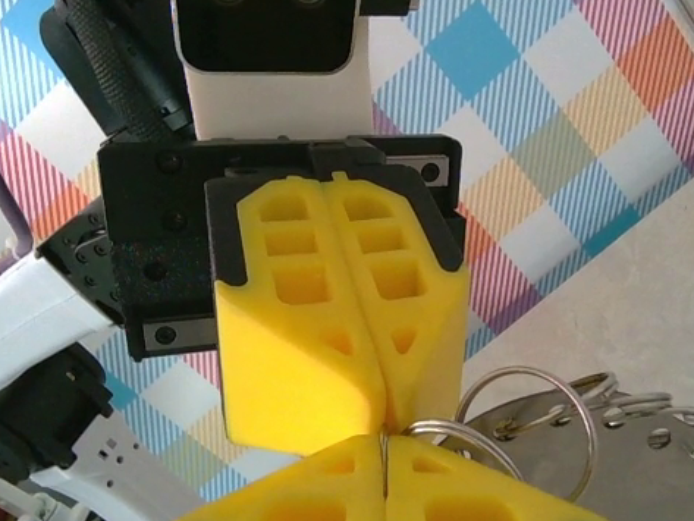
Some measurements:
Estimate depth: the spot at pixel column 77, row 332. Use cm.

It's about 33.4 cm away.

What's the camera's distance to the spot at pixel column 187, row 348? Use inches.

6.9 in from the camera.

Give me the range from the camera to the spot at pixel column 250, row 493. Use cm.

7.3 cm, roughly.

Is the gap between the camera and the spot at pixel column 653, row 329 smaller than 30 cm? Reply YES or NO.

NO

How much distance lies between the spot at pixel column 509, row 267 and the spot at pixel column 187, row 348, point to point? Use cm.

Close to 68.0 cm.

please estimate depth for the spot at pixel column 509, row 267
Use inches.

Estimated at 31.4 in.

